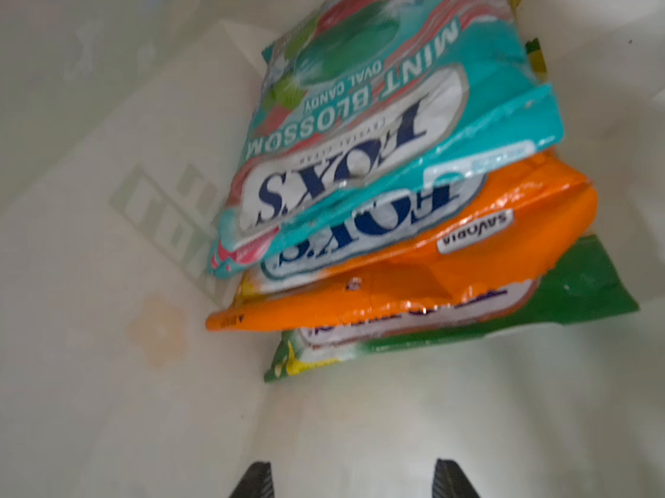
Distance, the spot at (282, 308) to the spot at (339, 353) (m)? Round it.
0.03 metres
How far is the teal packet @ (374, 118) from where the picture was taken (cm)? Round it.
15 centimetres
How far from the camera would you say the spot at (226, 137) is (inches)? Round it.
8 inches
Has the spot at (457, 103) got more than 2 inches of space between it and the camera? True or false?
true
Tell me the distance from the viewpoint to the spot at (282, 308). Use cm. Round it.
16 centimetres
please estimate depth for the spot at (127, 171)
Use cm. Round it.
17 centimetres
